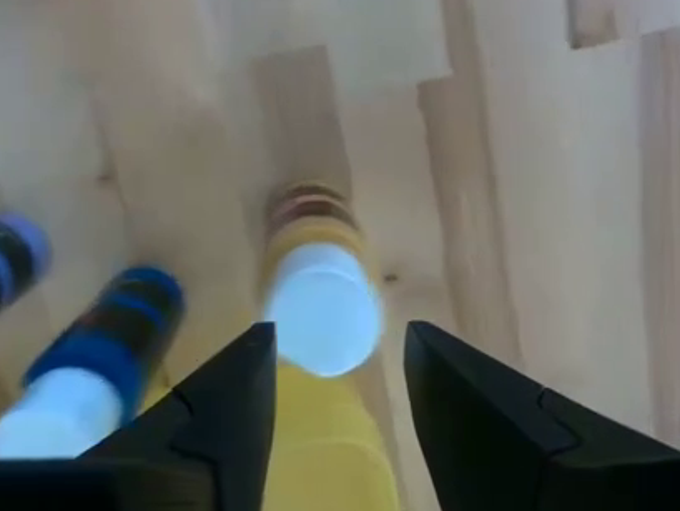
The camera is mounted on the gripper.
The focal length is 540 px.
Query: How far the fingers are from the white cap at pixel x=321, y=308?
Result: 1.4 centimeters.
